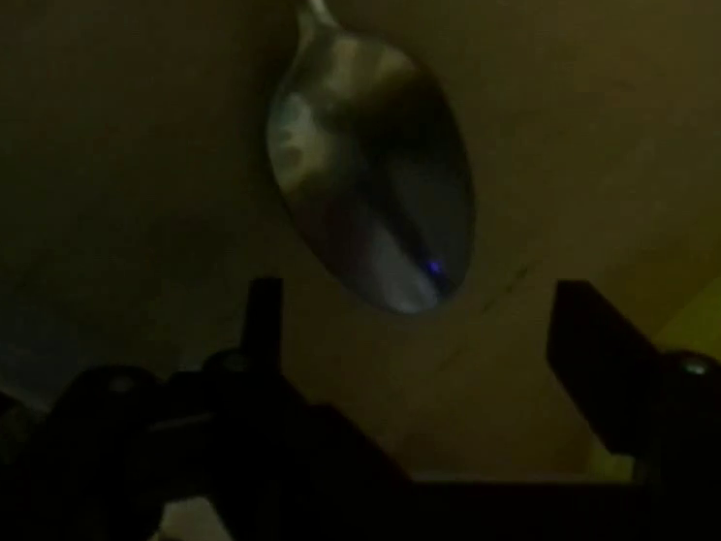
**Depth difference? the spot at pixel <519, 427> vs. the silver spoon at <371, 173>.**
about 0.076 m

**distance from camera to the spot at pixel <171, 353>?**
about 0.178 m

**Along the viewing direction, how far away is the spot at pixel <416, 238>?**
about 0.159 m

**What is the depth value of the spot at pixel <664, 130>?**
about 0.182 m

